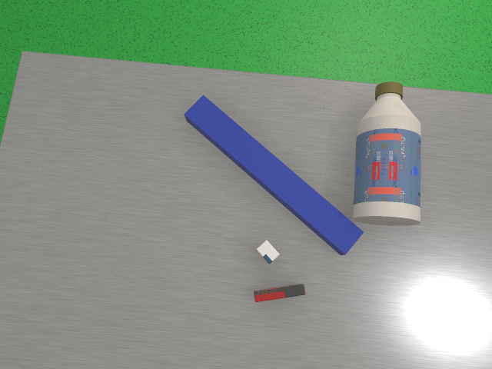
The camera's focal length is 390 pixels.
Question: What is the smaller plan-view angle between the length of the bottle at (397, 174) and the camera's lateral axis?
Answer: 84°

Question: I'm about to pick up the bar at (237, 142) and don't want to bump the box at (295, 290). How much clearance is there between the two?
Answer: 54 mm

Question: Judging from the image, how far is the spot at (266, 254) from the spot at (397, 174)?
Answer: 156 mm

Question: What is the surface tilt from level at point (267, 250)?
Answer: 0°

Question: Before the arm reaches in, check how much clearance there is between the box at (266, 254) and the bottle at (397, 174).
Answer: 92 mm

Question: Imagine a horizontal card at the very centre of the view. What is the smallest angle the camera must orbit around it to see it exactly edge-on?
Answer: 78°

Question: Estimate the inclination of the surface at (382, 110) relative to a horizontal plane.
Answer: 46°

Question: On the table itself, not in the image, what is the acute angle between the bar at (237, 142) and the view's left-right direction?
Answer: 42°

